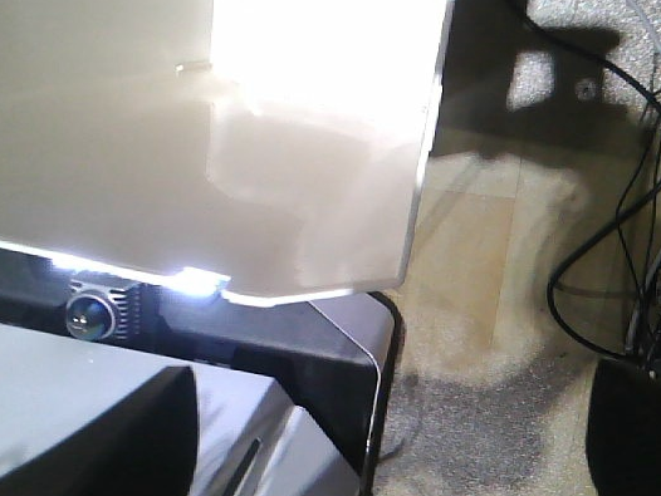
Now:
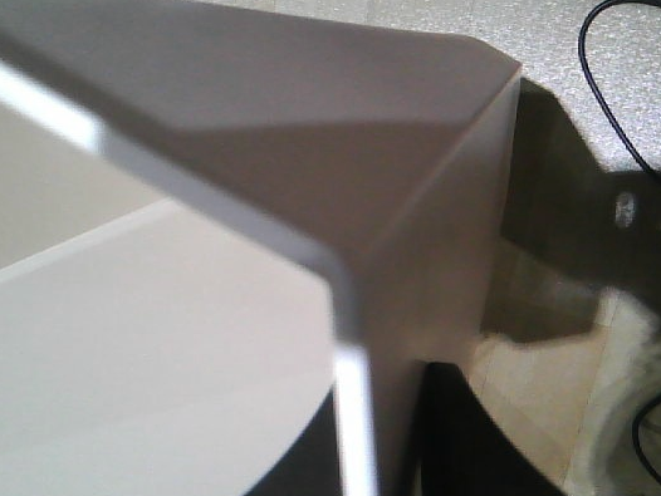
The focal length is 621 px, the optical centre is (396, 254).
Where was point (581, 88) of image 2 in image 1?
out of view
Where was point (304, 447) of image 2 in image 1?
on the gripper
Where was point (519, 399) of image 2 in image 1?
[437, 285]
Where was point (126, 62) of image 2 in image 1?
out of view
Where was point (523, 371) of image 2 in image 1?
[437, 256]
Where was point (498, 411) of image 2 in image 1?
[418, 299]
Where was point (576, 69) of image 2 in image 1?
out of view
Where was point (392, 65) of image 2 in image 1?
out of view
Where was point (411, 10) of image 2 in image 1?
out of view
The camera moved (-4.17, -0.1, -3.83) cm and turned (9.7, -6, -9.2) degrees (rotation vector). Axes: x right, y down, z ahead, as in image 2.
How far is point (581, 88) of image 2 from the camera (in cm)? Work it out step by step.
Same point in image 1: out of view, so can't triangulate
Estimated depth: about 72.5 cm
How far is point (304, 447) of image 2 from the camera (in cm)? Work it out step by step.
Same point in image 1: it moves with the camera, so can't triangulate
Estimated depth: about 8.6 cm
